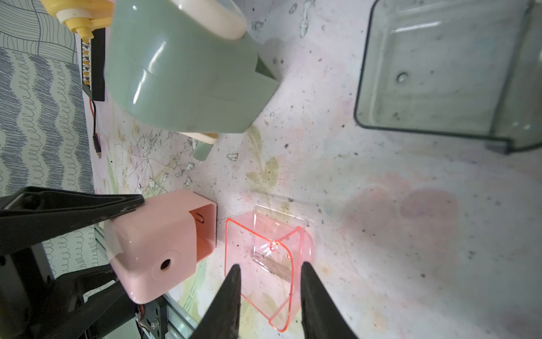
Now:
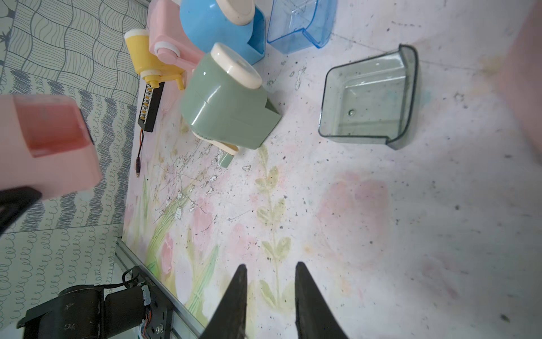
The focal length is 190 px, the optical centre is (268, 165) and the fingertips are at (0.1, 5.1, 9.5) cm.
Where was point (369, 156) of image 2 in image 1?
[430, 152]
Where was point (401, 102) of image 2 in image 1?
[508, 58]
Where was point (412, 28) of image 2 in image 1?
out of view
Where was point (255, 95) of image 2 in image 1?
[238, 51]
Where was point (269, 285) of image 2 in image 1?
[274, 299]
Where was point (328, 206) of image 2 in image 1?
[357, 220]
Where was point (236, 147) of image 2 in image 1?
[215, 134]
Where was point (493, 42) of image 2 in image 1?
out of view
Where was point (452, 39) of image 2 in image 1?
out of view
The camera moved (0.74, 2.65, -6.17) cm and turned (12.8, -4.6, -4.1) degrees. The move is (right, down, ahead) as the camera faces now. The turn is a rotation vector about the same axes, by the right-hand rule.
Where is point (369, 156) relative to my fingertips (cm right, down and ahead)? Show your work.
Same point in image 1: (430, 152)
Lens distortion: small
Corrected for the turn = (430, 152) rotated by (-12.8, 4.6, 4.1) degrees = (461, 209)
Disparity in x = 461 - 369 = 92 px
Pixels from centre = 461 - 268 = 193 px
Depth = (focal length * move right - pixels from centre * move ahead) / disparity = (190 * 0.74 - 193 * (-6.17)) / 92 = (140.6 - (-1190.81)) / 92 = 1331.41 / 92 = 14.5 cm
Right of the camera = (x - centre x) * depth / focal length = (369 - 268) * 14.5 / 190 = 7.7 cm
Down from the camera = (y - centre y) * depth / focal length = (156 - 165) * 14.5 / 190 = -0.7 cm
Offset = (right, down, depth) - fingertips = (7.7, -0.7, 14.5) - (0.1, 5.1, 9.5) = (7.6, -5.8, 5.0) cm
Would the fingertips close on that exact spot? no
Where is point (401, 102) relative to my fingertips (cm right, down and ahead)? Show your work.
Same point in image 1: (508, 58)
Lens distortion: small
Corrected for the turn = (508, 58) rotated by (-12.8, 4.6, 4.1) degrees = (533, 118)
Disparity in x = 533 - 401 = 132 px
Pixels from centre = 533 - 268 = 265 px
Depth = (focal length * move right - pixels from centre * move ahead) / disparity = (190 * 0.74 - 265 * (-6.17)) / 132 = (140.6 - (-1635.05)) / 132 = 1775.65 / 132 = 13.5 cm
Right of the camera: about 9.5 cm
Down from the camera: about -4.2 cm
Offset = (right, down, depth) - fingertips = (9.5, -4.2, 13.5) - (0.1, 5.1, 9.5) = (9.4, -9.3, 4.0) cm
Would the fingertips close on that exact spot? no
